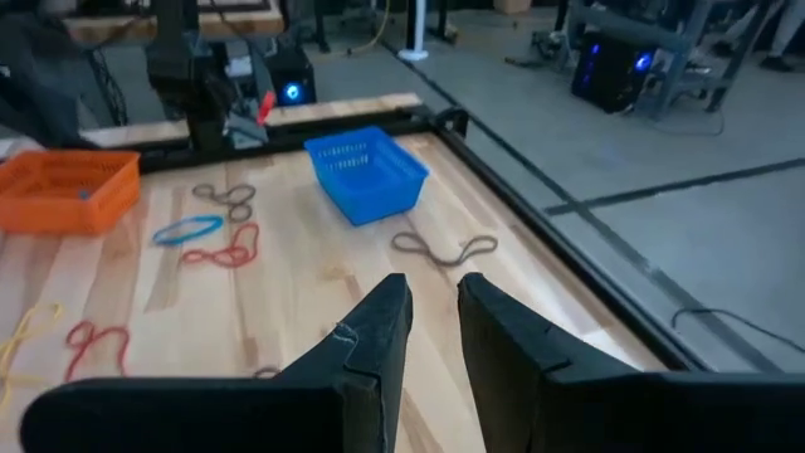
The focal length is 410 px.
The blue basket @ 370,175 measures 12 centimetres across.
Measured from the camera, the orange rectangular plastic basket @ 68,189 is 55 centimetres away.
The range from the camera to the blue basket @ 370,175 is 61 centimetres.
